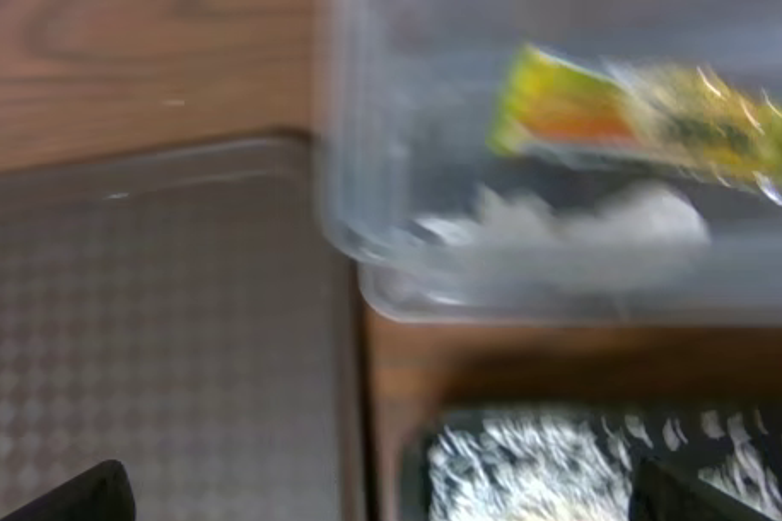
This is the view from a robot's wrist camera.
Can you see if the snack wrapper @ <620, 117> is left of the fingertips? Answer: No
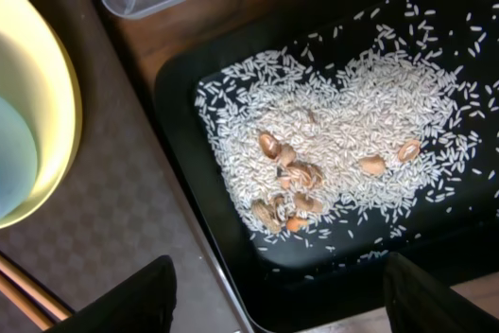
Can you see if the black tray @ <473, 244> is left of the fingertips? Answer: No
